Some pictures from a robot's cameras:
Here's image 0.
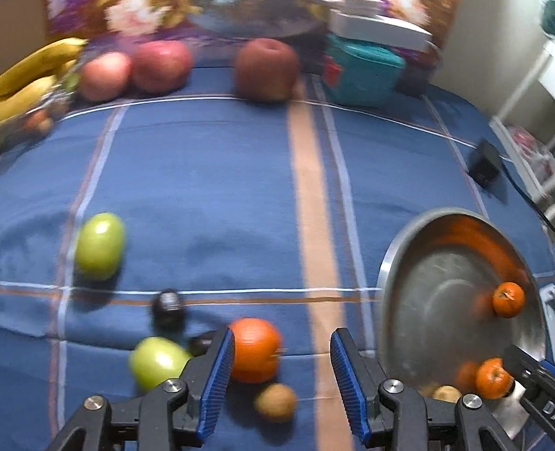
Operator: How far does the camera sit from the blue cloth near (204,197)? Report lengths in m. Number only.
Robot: 0.220
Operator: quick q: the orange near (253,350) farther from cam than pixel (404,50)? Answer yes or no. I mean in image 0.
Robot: No.
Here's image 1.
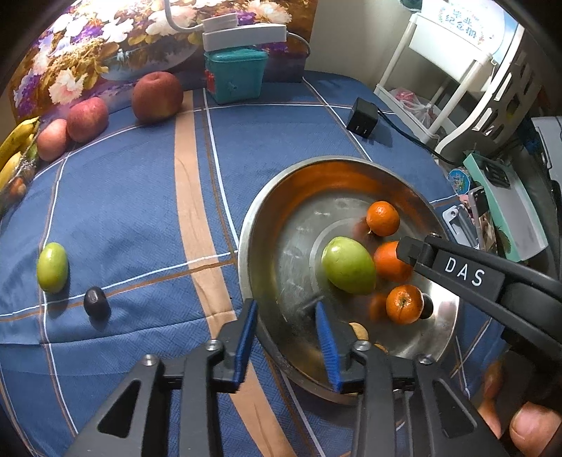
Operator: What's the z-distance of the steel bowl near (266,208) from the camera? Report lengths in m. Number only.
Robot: 0.170
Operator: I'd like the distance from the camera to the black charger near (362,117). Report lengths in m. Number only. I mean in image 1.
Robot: 0.258
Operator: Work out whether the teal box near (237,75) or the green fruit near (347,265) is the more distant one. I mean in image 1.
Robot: teal box
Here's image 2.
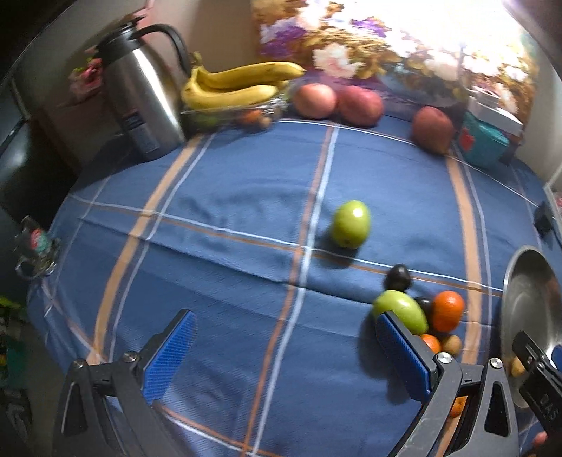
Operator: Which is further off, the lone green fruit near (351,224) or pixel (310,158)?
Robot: pixel (310,158)
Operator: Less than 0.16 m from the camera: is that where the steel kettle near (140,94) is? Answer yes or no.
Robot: No.
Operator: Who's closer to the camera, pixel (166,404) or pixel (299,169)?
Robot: pixel (166,404)
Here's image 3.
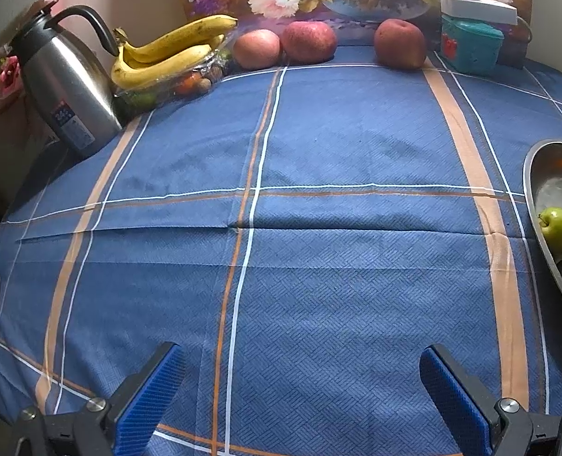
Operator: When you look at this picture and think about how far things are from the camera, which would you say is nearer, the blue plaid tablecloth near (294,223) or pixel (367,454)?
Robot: pixel (367,454)
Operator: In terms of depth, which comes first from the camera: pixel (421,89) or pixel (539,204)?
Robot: pixel (539,204)
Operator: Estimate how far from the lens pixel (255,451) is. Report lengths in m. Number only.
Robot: 0.142
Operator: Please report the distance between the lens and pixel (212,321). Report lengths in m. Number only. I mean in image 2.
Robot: 0.193
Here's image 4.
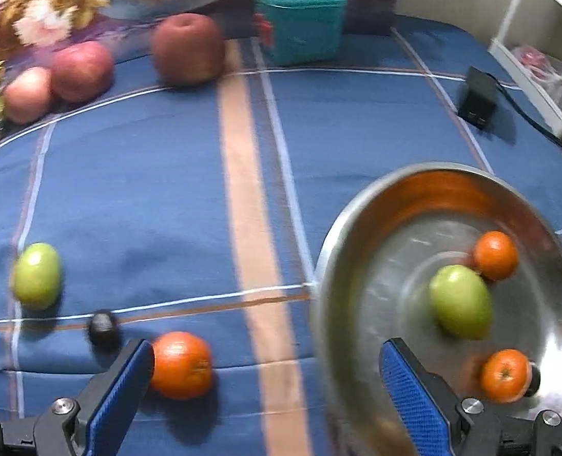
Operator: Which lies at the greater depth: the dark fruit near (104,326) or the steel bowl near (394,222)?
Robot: steel bowl
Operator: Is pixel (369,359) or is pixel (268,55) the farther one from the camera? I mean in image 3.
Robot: pixel (268,55)
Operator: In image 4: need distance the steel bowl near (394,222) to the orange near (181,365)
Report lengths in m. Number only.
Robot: 0.169
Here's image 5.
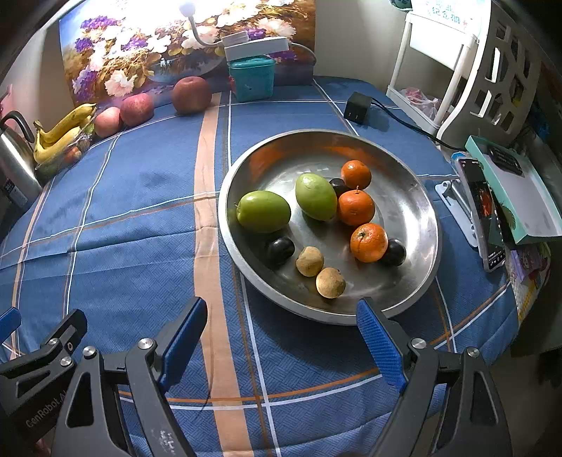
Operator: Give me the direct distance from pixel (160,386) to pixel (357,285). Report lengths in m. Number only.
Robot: 0.179
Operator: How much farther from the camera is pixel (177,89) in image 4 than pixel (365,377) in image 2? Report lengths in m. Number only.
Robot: 0.128
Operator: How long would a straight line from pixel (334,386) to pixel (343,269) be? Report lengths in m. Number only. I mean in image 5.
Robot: 0.109
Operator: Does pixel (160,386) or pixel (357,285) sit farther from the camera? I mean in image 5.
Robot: pixel (357,285)
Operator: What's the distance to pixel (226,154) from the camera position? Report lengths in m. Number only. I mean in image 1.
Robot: 0.216
